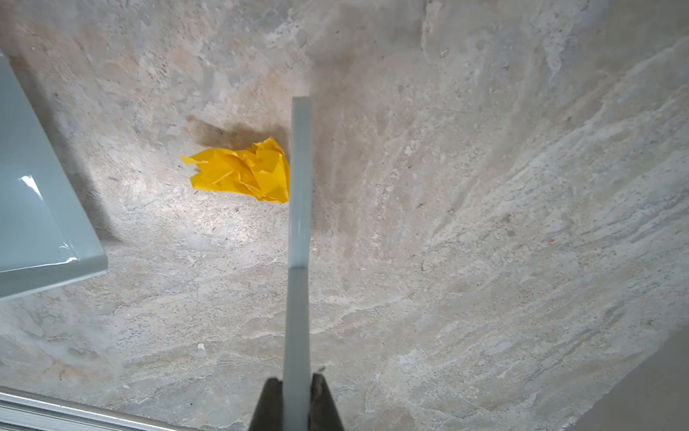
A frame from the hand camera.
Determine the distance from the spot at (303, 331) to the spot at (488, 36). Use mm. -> Close to 183 millimetres.
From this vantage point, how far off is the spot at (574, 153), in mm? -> The camera is 236 millimetres from the spot at (574, 153).
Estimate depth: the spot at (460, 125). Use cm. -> That's 21.2 centimetres.
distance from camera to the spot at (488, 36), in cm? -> About 19.3 centimetres from the camera.
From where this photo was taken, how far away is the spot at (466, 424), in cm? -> That's 35.1 centimetres.
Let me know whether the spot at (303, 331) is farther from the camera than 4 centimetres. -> yes
